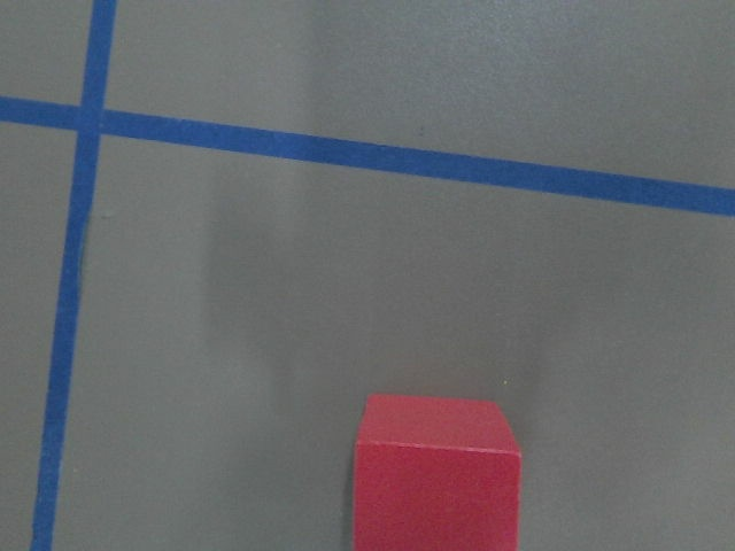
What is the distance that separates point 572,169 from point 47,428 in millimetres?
243

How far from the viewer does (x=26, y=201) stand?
0.223 metres

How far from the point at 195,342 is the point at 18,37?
0.146 meters

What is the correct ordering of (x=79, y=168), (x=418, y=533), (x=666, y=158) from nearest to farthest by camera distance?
(x=418, y=533) < (x=666, y=158) < (x=79, y=168)

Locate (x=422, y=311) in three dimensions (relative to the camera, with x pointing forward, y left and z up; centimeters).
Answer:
(21.1, -2.2, -1.5)

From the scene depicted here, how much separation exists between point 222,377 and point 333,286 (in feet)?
0.199

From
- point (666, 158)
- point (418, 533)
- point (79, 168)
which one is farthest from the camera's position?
point (79, 168)

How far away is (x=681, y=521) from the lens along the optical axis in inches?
8.20

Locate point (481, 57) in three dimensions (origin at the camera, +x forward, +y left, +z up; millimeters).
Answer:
(201, -43, 82)

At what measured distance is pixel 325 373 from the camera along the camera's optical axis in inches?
8.52

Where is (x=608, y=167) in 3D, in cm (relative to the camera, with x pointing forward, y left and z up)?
(20.0, -9.1, 4.0)

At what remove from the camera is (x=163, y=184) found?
21.7cm

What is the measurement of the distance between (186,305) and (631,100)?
0.191 metres

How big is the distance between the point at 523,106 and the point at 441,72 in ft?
0.110

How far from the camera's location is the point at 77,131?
0.716 feet

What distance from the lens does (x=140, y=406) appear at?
8.85 inches

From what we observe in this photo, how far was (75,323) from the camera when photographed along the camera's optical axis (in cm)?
22.5

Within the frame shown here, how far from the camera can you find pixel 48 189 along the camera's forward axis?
8.71 inches

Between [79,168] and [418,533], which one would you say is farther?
[79,168]

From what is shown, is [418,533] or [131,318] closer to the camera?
[418,533]

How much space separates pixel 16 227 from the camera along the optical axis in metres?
0.224

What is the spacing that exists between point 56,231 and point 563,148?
0.683 feet

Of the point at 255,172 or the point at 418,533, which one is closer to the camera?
the point at 418,533
